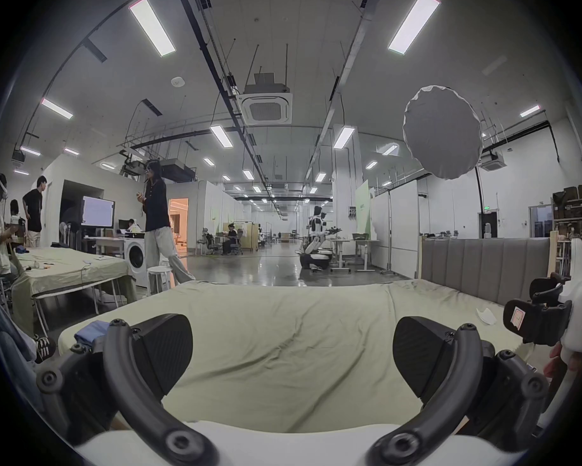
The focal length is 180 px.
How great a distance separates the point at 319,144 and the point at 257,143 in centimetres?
306.7

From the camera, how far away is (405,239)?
2960 mm

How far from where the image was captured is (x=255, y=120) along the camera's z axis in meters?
3.353

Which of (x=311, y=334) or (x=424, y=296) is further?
(x=424, y=296)

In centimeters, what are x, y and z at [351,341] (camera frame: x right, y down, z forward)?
(21.1, 38.5, 54.3)

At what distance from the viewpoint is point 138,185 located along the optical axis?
5.674 meters

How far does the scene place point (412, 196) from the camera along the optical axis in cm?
267.6

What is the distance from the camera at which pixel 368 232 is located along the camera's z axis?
395.7cm

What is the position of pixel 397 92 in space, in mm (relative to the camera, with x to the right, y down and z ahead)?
(3309, -4363, 3813)

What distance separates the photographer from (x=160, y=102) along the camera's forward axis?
3992 mm

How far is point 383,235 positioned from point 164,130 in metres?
8.752

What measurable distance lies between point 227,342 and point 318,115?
282.55 inches

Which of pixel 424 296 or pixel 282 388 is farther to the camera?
pixel 424 296

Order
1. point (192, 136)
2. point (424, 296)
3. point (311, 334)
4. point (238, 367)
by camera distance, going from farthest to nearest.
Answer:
1. point (192, 136)
2. point (424, 296)
3. point (311, 334)
4. point (238, 367)

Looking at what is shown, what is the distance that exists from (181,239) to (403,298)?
319.59 inches

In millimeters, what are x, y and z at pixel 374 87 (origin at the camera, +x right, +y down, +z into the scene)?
(2499, -4406, 3871)

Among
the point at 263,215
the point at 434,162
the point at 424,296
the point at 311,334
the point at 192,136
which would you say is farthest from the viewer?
the point at 263,215

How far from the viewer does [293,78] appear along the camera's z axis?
3955mm

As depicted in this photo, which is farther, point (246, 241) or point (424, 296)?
point (246, 241)

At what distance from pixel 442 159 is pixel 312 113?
593.4 centimetres

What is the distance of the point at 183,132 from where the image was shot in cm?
578.3

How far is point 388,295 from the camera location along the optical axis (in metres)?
0.997

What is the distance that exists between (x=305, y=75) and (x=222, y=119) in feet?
10.715
